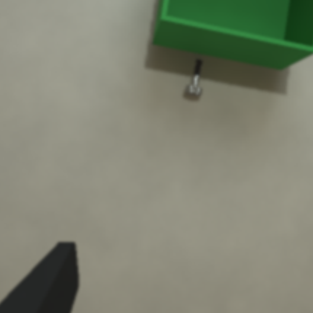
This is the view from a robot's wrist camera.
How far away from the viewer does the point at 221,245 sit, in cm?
36.7cm

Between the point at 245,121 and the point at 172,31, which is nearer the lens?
The point at 172,31

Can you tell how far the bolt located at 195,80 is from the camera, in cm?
35.4cm

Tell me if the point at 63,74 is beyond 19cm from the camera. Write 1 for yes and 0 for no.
1

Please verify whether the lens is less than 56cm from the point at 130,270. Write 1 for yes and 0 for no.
1

